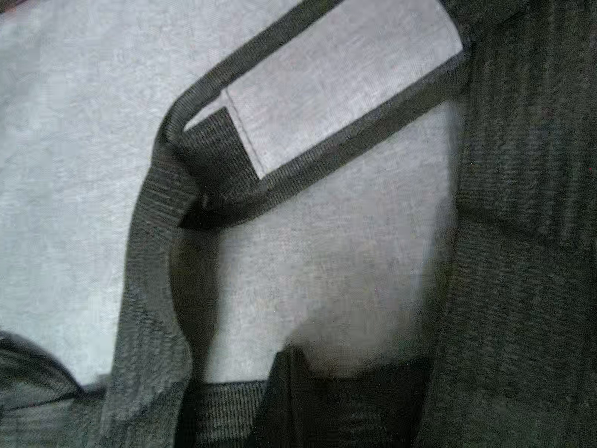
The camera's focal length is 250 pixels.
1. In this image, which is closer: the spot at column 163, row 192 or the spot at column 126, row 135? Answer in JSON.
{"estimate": "spot at column 163, row 192"}
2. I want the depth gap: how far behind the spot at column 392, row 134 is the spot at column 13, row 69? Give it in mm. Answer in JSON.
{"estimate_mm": 36}
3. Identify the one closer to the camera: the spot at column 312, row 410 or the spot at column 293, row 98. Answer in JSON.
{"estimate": "spot at column 312, row 410"}
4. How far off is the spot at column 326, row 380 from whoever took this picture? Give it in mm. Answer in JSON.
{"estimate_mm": 88}
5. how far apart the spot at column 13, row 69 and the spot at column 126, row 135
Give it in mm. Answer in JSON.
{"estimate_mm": 92}
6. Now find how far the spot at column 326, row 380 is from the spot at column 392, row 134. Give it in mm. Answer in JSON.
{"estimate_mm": 83}
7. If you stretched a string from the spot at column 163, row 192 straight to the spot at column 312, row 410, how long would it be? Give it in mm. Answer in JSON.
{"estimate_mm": 78}
